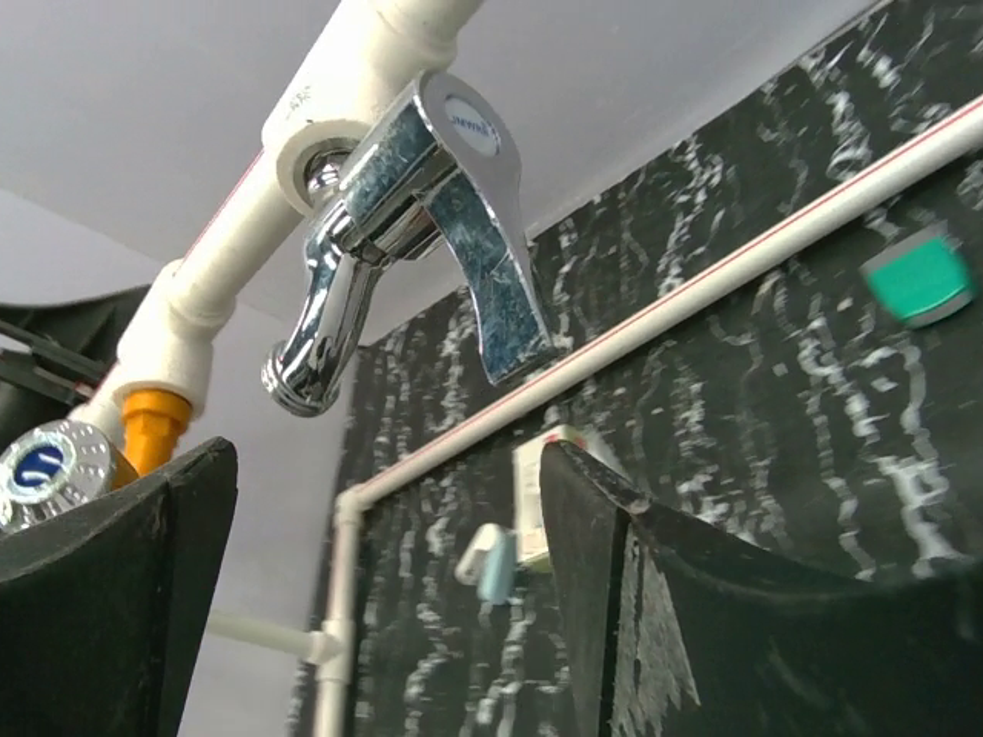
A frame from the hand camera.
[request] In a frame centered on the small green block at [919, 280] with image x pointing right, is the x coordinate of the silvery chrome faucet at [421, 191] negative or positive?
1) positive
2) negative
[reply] 2)
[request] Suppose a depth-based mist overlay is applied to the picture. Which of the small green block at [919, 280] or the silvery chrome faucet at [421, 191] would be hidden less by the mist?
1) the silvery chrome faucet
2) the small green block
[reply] 1)
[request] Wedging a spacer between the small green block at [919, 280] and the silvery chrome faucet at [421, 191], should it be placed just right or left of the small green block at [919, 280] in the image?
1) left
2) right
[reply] 1)
